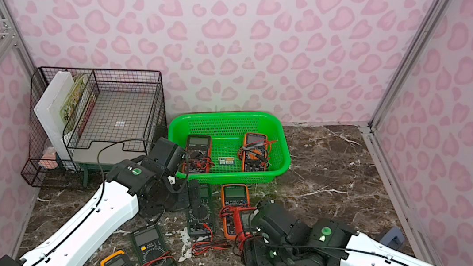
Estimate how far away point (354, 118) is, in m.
1.26
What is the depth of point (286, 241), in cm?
57.8
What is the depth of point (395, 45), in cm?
102.5
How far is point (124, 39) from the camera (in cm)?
100.8
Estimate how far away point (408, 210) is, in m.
1.04
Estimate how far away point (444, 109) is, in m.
0.94
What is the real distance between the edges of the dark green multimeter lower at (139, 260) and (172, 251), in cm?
9.2
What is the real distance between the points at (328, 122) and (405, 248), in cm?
51.7
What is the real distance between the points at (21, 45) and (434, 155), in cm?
126.8
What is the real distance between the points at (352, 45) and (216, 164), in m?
0.56
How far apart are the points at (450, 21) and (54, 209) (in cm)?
125.3
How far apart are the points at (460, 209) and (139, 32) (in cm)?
102.1
